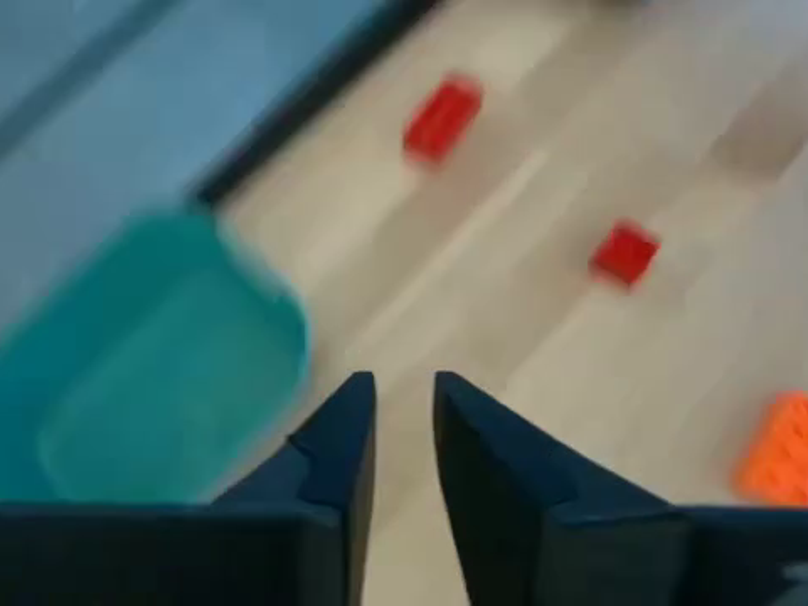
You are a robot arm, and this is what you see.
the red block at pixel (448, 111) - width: 3.5 centimeters.
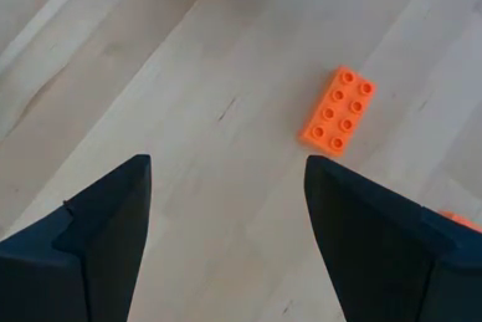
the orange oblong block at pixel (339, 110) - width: 3.4 centimeters.
